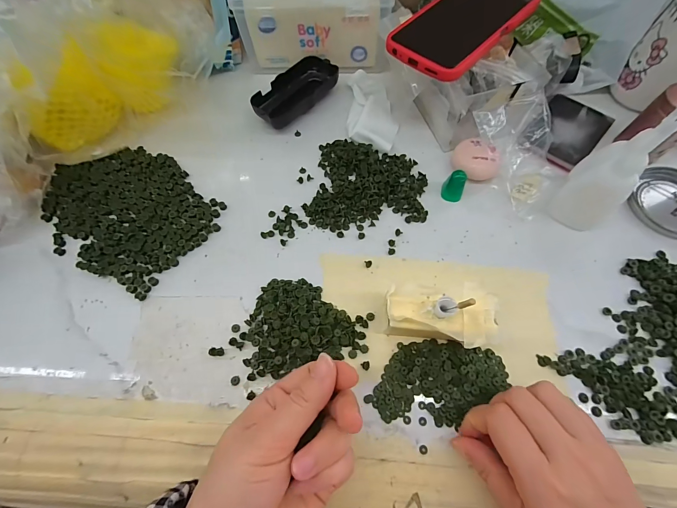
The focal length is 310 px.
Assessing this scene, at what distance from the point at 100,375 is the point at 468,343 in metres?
0.292

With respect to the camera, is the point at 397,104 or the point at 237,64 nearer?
the point at 397,104

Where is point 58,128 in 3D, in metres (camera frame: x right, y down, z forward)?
(-0.289, -0.130, 0.318)

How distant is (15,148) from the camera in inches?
11.47

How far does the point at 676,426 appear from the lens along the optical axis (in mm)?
225

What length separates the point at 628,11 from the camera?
34.0cm

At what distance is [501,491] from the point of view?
0.196 m

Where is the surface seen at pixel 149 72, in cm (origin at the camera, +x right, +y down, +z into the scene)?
(-19.2, -18.5, 31.3)

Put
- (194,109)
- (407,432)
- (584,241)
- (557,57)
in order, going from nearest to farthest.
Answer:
1. (407,432)
2. (584,241)
3. (557,57)
4. (194,109)

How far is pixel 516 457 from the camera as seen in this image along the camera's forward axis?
7.20 inches

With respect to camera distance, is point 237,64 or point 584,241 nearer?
point 584,241

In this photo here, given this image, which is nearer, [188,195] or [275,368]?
[275,368]

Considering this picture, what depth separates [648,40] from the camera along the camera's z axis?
0.318m

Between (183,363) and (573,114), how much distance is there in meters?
0.479

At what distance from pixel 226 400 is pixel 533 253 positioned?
0.296 metres

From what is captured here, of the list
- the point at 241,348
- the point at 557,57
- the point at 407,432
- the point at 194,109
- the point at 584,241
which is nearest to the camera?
the point at 407,432

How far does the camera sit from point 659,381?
9.46 inches

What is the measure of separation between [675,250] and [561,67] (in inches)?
8.23

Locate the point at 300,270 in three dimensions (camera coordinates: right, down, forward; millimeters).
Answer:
(-36, 15, 287)

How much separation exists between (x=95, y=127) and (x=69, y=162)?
48 mm

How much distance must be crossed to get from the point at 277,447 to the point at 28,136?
1.255 ft

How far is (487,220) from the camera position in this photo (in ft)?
0.992

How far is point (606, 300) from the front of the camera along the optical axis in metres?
0.267
